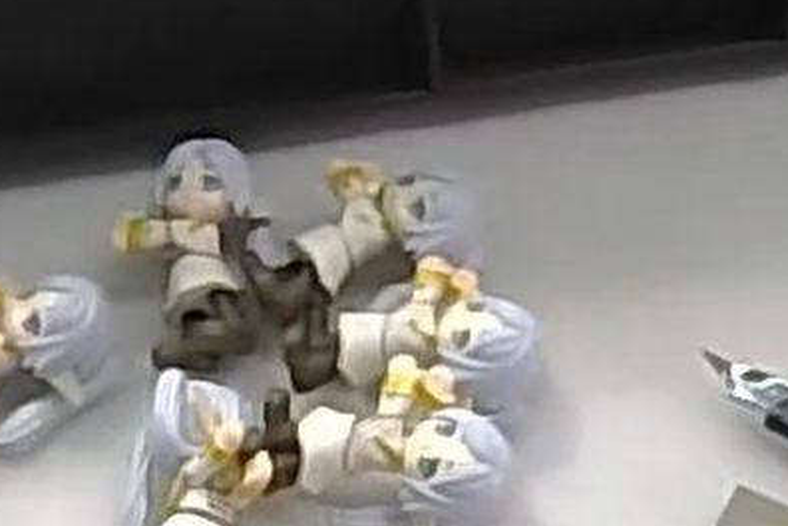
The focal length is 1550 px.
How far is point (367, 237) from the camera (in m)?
0.400
